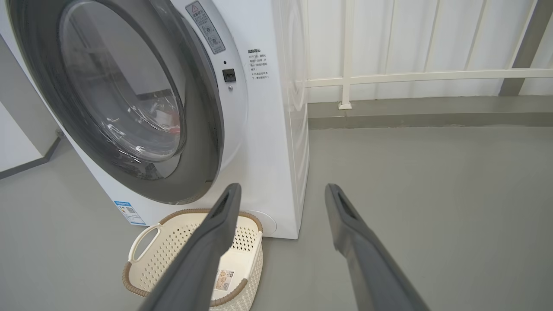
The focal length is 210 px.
[request] From where the camera sits, does the spot at (x=153, y=148) lie nearer than the spot at (x=330, y=114)?
A. No
B. Yes
[reply] B.
[request] Is the spot at (x=250, y=123) in front of the spot at (x=83, y=199), as seen from the camera?
A. No
B. Yes
[reply] B.
[request] At what distance from the camera does the spot at (x=81, y=240) appear?
A. 5.712 m
B. 2.877 m
C. 0.730 m
D. 1.449 m
[reply] C.
[request] The spot at (x=153, y=148) and the spot at (x=250, y=123): distance?
A. 0.262 m
B. 0.182 m
[reply] A.
[request] For this image, determine the depth of the spot at (x=256, y=95).
A. 0.822 m
B. 0.375 m
[reply] B.
